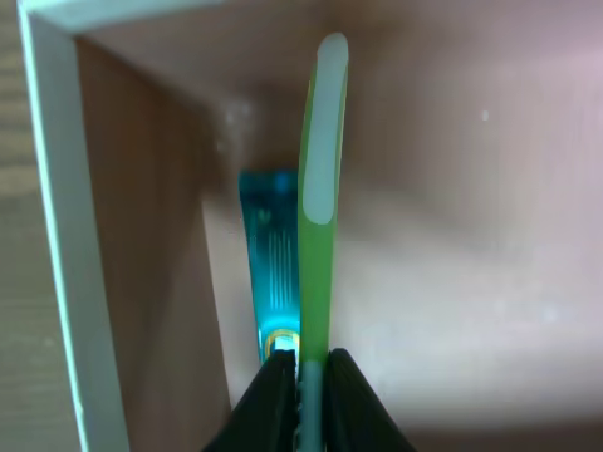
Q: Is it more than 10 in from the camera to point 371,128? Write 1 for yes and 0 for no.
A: 0
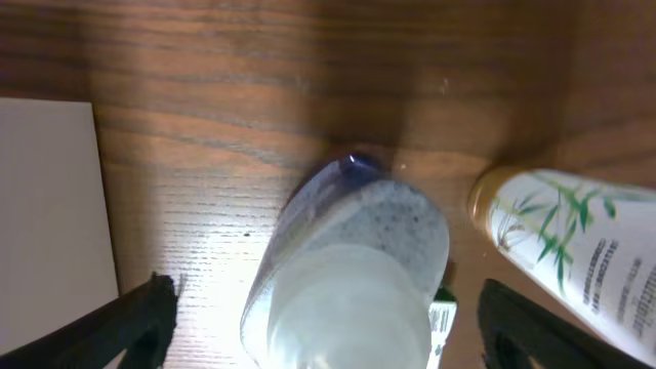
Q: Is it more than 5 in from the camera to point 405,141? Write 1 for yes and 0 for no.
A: 1
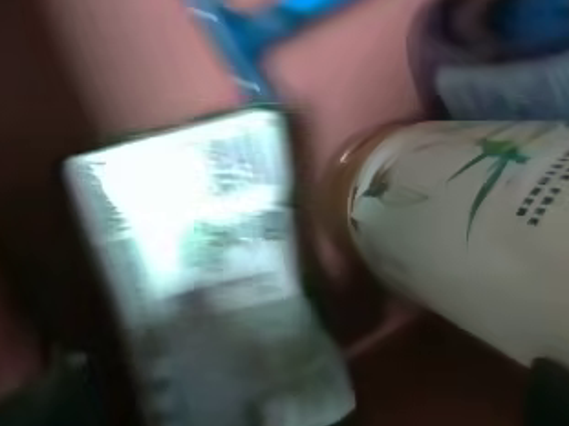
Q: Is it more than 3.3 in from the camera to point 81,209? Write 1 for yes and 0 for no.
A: 1
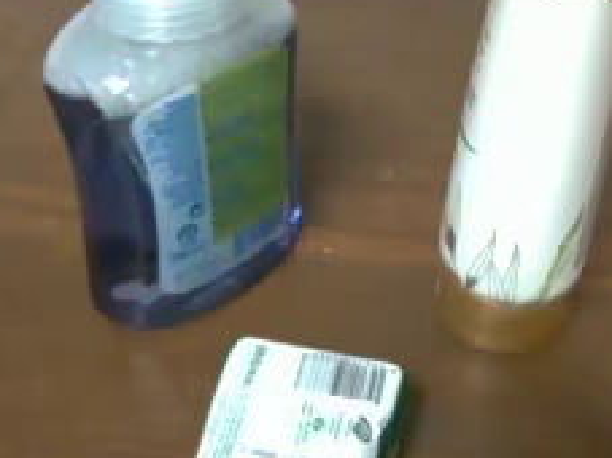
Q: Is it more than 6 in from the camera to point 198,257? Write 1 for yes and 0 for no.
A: 1
